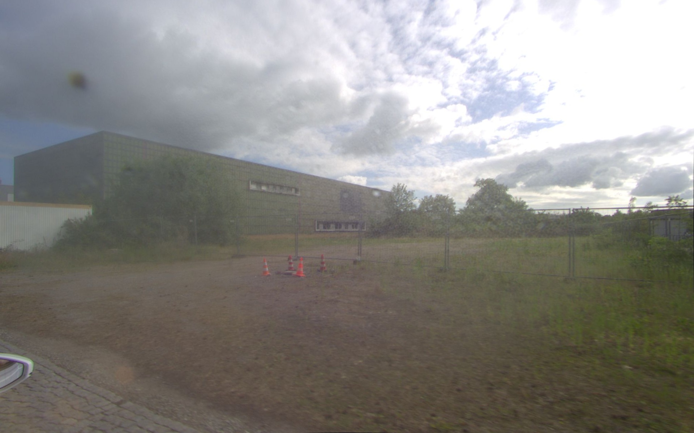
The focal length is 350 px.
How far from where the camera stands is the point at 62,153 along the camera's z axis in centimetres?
3848

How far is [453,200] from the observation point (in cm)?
7832

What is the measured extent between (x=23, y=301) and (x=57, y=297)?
56cm

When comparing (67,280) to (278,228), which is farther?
(278,228)

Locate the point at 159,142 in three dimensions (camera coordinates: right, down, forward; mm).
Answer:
(-20136, -8351, 38084)

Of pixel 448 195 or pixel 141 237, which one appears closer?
pixel 141 237

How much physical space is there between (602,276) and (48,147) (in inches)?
2073

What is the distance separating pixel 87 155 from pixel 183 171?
1866cm

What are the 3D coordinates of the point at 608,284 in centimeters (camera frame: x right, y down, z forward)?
(674, 152, 917)

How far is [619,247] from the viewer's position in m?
21.3

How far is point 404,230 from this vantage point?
171ft

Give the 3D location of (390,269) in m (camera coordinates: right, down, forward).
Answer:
(1.42, 1.45, 11.59)

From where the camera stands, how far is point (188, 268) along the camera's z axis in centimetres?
1321

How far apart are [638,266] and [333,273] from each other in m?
9.38

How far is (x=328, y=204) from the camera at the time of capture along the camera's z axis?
6529cm

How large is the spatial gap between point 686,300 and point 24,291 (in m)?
14.7

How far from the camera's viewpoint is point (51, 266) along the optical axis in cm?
1341

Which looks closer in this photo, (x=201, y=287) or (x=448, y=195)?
(x=201, y=287)

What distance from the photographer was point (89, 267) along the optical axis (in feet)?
42.4

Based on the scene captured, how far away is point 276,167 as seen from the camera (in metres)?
53.7

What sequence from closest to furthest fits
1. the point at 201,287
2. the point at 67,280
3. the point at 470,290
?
the point at 470,290 → the point at 201,287 → the point at 67,280

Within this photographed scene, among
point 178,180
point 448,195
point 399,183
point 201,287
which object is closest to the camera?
point 201,287

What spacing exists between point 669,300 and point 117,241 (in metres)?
23.6
